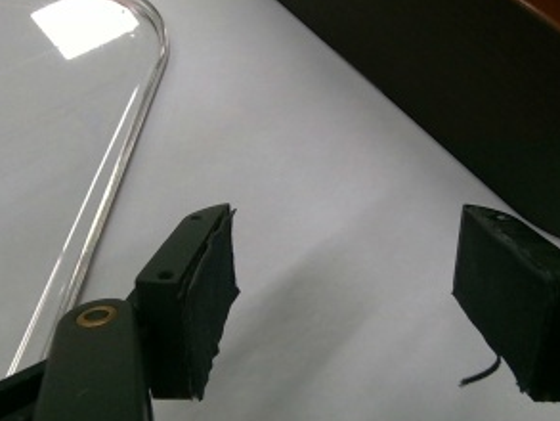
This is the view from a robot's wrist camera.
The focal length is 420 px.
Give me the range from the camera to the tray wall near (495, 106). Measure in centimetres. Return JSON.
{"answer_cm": 12.6}

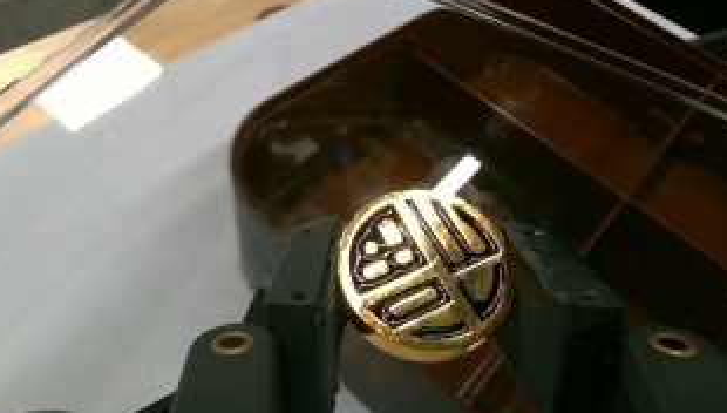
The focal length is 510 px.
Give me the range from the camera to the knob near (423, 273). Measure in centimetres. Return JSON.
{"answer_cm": 8.8}

